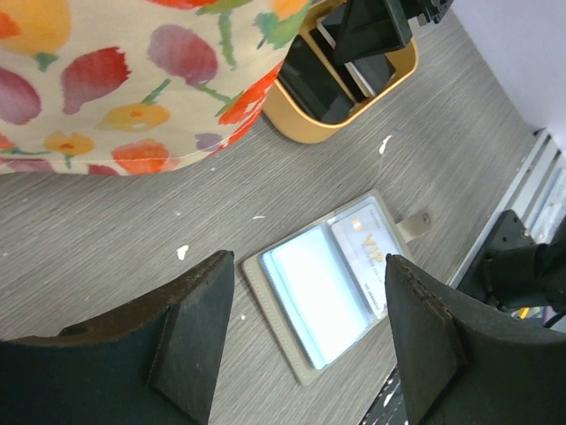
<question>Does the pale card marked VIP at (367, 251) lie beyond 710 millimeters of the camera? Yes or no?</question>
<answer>no</answer>
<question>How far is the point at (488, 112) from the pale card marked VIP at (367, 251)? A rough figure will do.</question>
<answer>about 320 millimeters</answer>
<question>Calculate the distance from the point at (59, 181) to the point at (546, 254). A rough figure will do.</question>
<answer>about 381 millimeters</answer>
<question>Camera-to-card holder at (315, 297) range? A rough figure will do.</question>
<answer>about 290 millimeters</answer>
